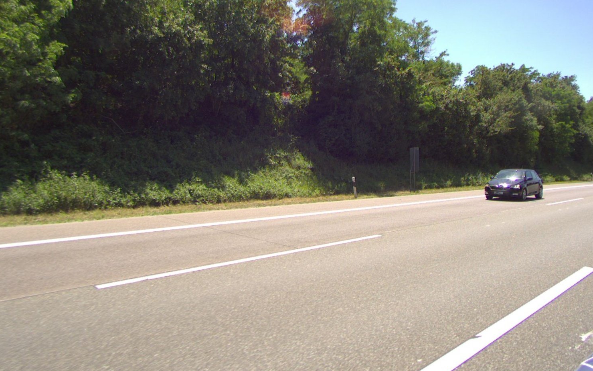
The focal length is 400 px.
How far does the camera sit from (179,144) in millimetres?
19193

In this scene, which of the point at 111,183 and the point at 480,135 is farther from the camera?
the point at 480,135

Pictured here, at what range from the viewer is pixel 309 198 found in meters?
18.7

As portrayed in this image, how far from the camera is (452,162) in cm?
3656

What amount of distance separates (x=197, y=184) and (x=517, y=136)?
138 ft

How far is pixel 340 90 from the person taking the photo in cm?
2687

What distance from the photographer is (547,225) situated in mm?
10546

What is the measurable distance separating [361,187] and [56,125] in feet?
51.8

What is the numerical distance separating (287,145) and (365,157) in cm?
732

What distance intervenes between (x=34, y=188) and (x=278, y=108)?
1820 cm

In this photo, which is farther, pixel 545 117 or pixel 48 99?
pixel 545 117

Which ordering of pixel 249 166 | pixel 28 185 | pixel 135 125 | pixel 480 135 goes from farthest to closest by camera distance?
pixel 480 135, pixel 249 166, pixel 135 125, pixel 28 185

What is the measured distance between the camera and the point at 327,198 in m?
18.6

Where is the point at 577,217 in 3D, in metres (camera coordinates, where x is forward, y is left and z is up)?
(12.18, -8.20, -0.90)

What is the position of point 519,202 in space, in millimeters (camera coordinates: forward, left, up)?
(16893, -9104, -661)

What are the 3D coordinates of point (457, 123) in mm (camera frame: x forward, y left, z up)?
(36539, -14473, 5371)

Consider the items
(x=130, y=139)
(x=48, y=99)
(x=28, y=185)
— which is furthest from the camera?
(x=130, y=139)

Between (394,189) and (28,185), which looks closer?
(28,185)

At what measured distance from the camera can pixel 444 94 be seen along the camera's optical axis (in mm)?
34628

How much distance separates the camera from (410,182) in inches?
1108

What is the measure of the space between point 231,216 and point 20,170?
8.02m

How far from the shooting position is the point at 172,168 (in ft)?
56.3

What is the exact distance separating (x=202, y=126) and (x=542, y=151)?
48.4 m
